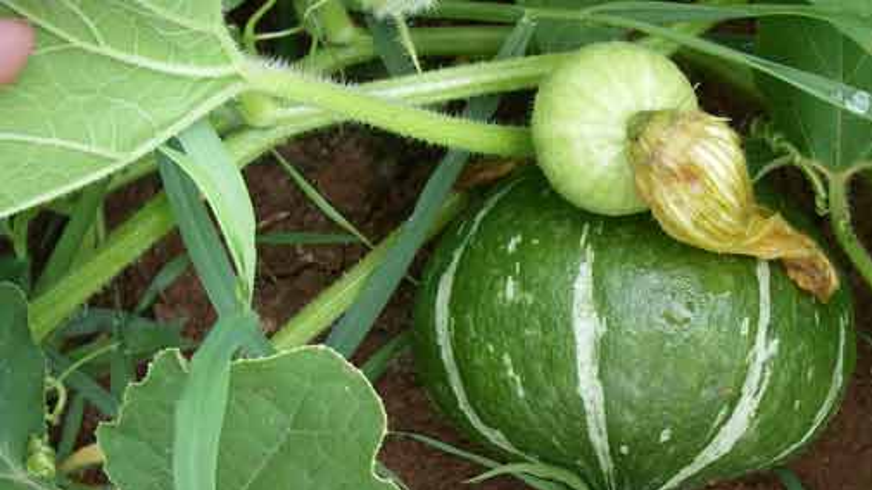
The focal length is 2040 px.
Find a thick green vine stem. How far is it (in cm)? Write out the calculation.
Position in the image: (252, 149)
Opposite edges: (30, 309), (563, 56)
Span in the image = sqrt((563 - 30)^2 + (309 - 56)^2) = 590 px
Actual span: about 22.4 cm
Depth = focal length * actual span / span in the image = 2040 * 22.4 / 590 = 77.5 cm
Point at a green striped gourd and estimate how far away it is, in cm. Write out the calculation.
Position in the image: (622, 345)
Opposite edges: (422, 297), (840, 401)
Span in the image = sqrt((840 - 422)^2 + (401 - 297)^2) = 431 px
Actual span: about 16.4 cm
Depth = focal length * actual span / span in the image = 2040 * 16.4 / 431 = 77.6 cm
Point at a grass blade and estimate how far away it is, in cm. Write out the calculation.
Position in the image: (417, 221)
Opposite edges: (341, 352), (527, 25)
Span in the image = sqrt((527 - 341)^2 + (352 - 25)^2) = 376 px
Actual span: about 15.1 cm
Depth = focal length * actual span / span in the image = 2040 * 15.1 / 376 = 81.9 cm
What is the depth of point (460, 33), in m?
0.846
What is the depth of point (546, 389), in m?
0.775
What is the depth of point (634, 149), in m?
0.726
